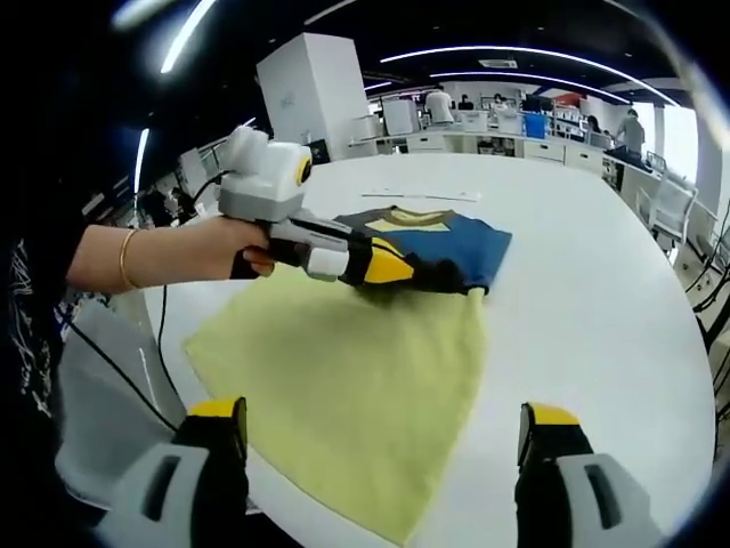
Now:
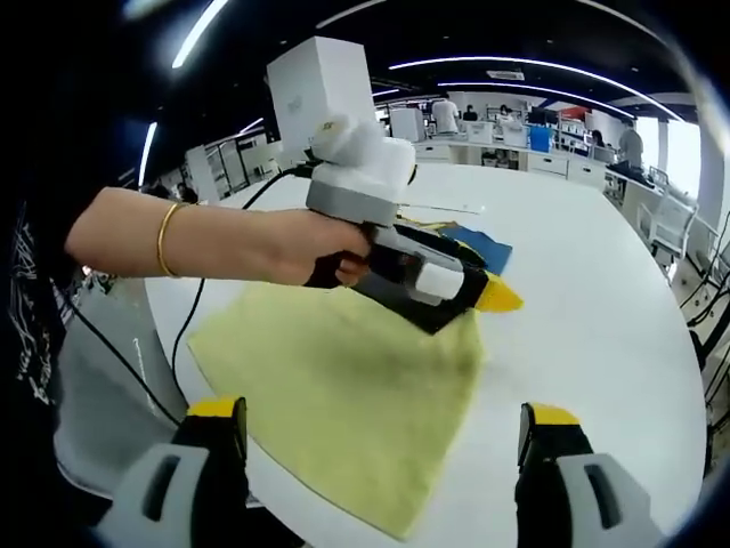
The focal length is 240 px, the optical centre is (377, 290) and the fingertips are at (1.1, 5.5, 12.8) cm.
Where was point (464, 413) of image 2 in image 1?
[466, 412]
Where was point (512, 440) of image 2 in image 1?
[513, 438]
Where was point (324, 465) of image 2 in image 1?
[321, 468]
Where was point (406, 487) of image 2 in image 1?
[406, 489]
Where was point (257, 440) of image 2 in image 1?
[254, 445]
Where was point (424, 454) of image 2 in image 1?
[425, 455]
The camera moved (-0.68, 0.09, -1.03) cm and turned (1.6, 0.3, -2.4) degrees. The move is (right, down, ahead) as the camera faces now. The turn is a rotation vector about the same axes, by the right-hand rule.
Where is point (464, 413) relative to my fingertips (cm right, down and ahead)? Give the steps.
Match in image 1: (466, 412)
Lens distortion: too large to triangulate
Estimated depth: about 16.4 cm
Right of the camera: about 6.9 cm
Down from the camera: about 9.8 cm
From the fingertips = (right, down, depth) - fingertips = (6.9, 9.8, 16.4) - (1.1, 5.5, 12.8) = (5.8, 4.3, 3.6) cm
Between the fingers? no
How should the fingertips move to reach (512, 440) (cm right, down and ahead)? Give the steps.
Match in image 1: (513, 438)
Lens distortion: too large to triangulate
Estimated depth: about 13.5 cm
Right of the camera: about 10.3 cm
Down from the camera: about 11.4 cm
From the fingertips = (right, down, depth) - fingertips = (10.3, 11.4, 13.5) - (1.1, 5.5, 12.8) = (9.2, 5.9, 0.7) cm
Between the fingers? no
